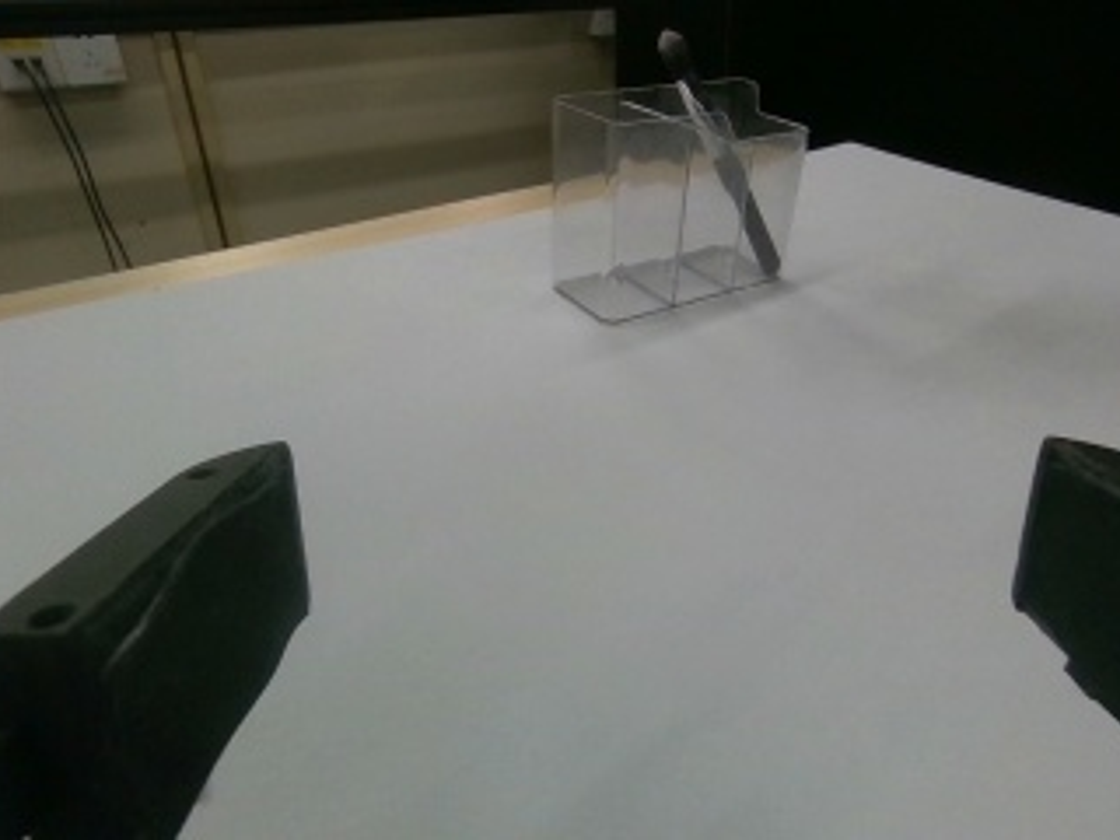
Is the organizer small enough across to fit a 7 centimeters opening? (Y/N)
N

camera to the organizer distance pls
36.4 centimeters

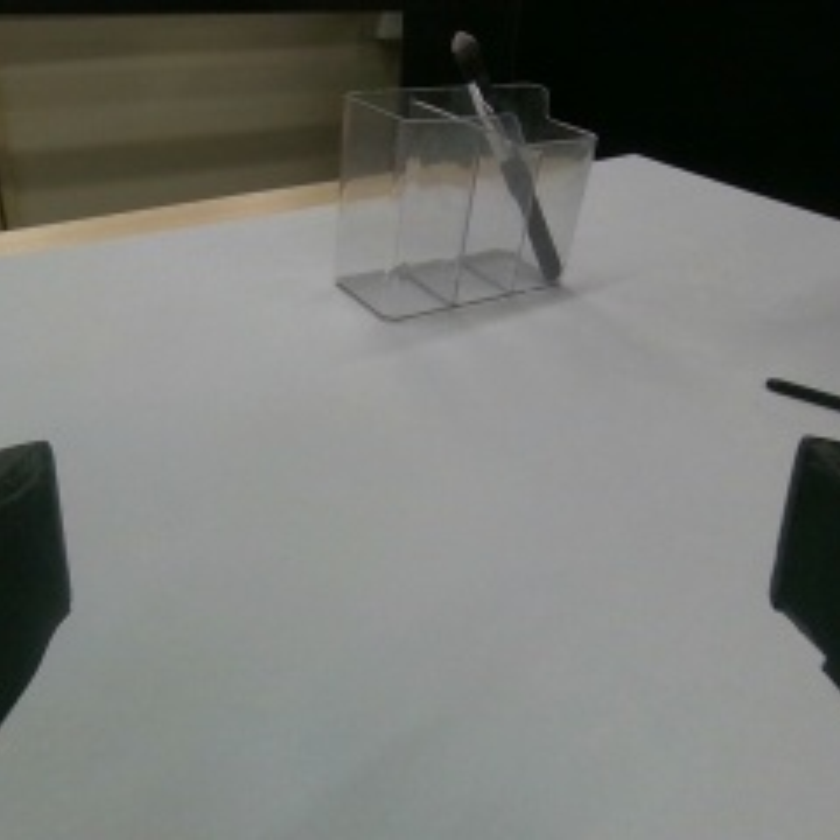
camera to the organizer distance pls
36.6 centimeters

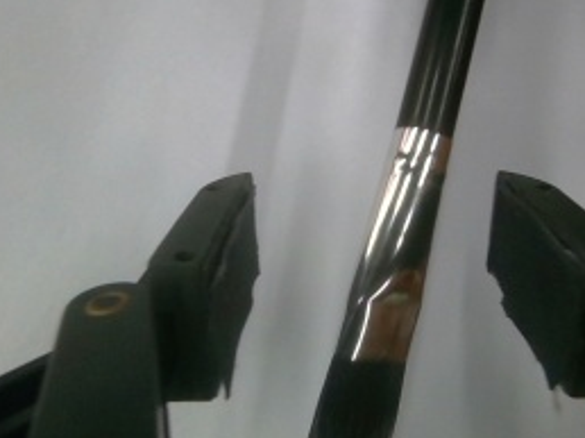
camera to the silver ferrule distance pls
9.6 centimeters

